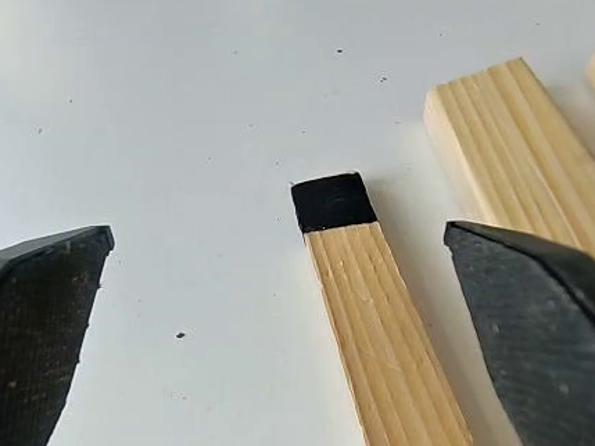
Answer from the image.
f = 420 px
If you stretched a string from the point at (50, 369) straight to the short crossbar near (376, 362), how long would it be? Report lengths in cm.
8.0
So is the point at (247, 416) further from the camera than 19 centimeters, would you say?
No
At what distance from the camera does the short crossbar near (376, 362) appear? Report lengths in cm.
11.8
How far apart, point to point, are the point at (147, 146) and the point at (247, 416)? Report lengths in cm.
11.9
